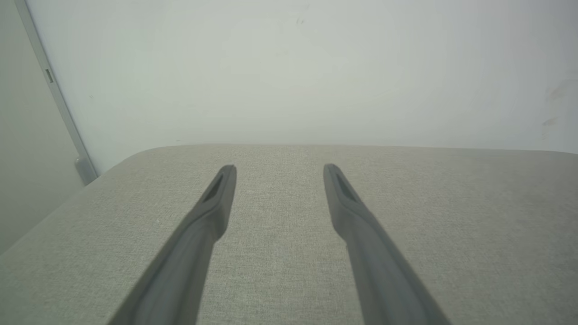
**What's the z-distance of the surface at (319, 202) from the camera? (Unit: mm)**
312 millimetres

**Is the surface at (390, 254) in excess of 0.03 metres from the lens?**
Yes

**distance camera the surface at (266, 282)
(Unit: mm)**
215 millimetres

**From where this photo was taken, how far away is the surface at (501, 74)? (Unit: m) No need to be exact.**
0.57 metres

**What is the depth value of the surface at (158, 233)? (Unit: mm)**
268 millimetres

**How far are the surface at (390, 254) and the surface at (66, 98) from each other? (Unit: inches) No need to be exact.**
38 inches

